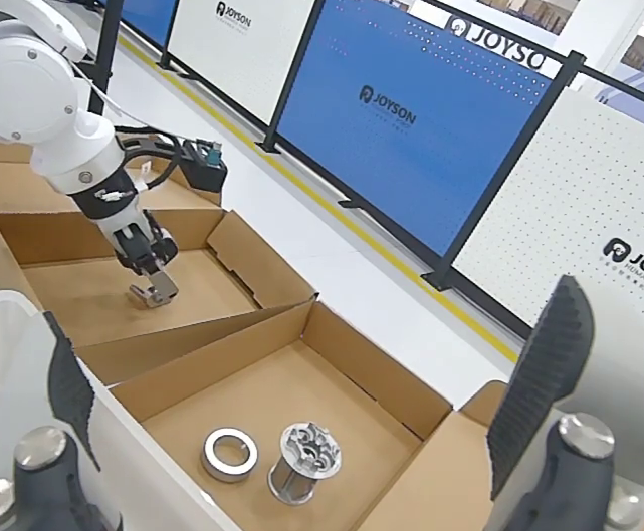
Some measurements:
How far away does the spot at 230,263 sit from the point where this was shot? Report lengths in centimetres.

67.1 cm.

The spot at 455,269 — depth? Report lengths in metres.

2.033 m.

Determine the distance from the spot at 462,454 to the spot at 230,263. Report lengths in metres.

0.383 m.

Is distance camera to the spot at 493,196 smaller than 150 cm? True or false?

False.

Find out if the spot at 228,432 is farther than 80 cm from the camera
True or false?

False.

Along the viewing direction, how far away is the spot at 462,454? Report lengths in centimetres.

44.2 cm.

